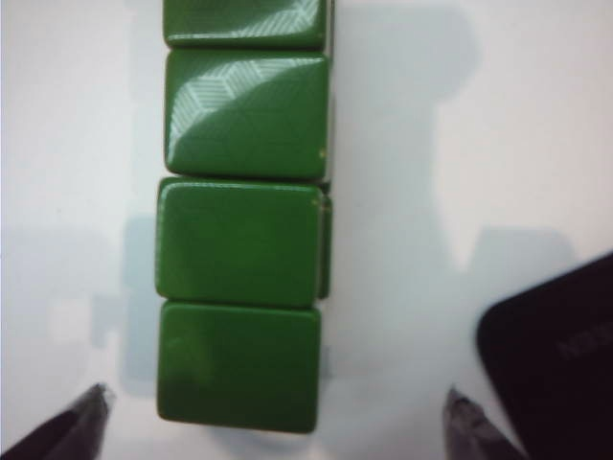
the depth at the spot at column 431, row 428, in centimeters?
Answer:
15.5 cm
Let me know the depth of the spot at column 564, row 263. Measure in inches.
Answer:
5.9 in
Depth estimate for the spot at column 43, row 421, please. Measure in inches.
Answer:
6.6 in
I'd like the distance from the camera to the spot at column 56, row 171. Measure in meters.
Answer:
0.164 m
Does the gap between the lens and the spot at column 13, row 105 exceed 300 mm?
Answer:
no
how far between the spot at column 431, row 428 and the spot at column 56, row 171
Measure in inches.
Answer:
6.5 in
